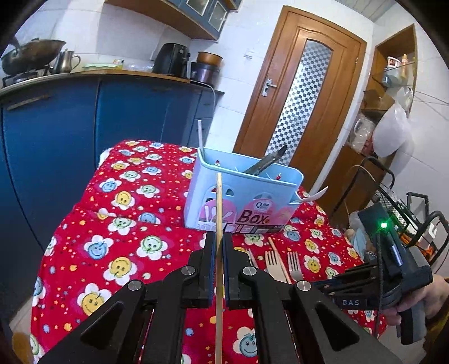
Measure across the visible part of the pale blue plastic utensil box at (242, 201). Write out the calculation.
True span ≈ 12.4 cm
Edge pixels: (237, 232), (251, 157)
Span in the image = √((251 − 237)² + (232 − 157)²) = 76 px
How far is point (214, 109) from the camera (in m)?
1.529
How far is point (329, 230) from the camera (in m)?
0.359
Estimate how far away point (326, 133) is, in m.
1.293
